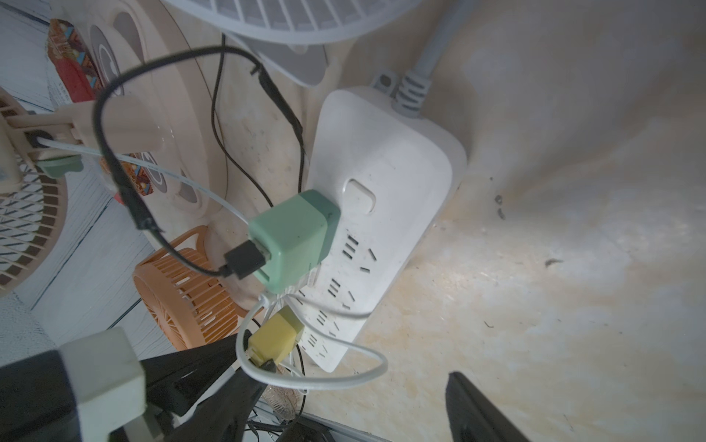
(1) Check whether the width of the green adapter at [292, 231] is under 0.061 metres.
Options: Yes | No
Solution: Yes
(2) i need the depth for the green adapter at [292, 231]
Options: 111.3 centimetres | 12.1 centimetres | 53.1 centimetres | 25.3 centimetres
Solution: 12.1 centimetres
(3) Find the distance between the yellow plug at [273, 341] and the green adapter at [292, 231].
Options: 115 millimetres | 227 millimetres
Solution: 115 millimetres
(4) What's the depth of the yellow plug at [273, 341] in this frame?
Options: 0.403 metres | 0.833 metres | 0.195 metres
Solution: 0.195 metres
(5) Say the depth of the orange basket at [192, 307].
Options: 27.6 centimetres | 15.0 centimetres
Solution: 27.6 centimetres
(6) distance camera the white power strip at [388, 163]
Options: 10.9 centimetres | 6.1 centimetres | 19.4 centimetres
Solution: 10.9 centimetres
